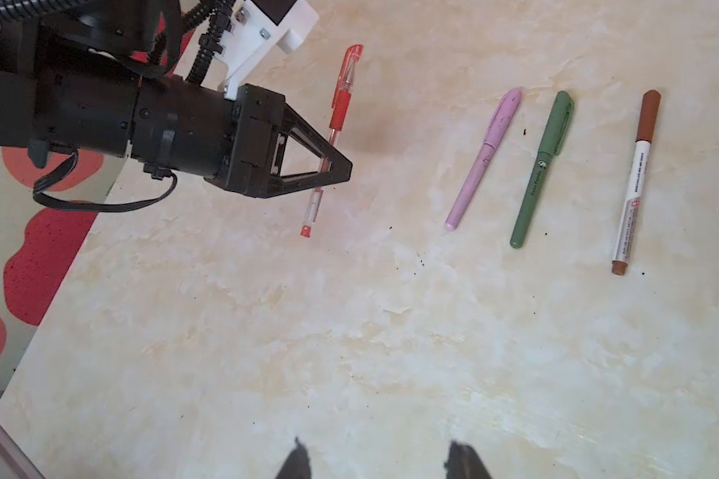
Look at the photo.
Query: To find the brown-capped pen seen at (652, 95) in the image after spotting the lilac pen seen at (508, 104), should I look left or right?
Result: right
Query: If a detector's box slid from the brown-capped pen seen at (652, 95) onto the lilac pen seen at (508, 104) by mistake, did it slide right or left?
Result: left
